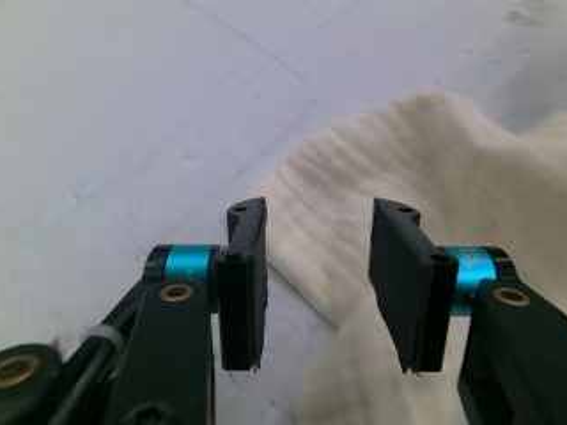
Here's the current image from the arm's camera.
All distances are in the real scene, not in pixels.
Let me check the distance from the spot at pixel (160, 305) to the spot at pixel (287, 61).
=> Looks like 19.1 centimetres.
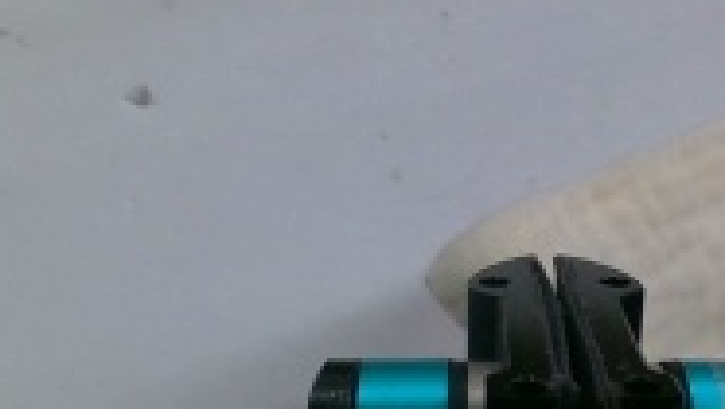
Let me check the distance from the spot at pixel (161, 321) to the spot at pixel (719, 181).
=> Looks like 11.6 centimetres.
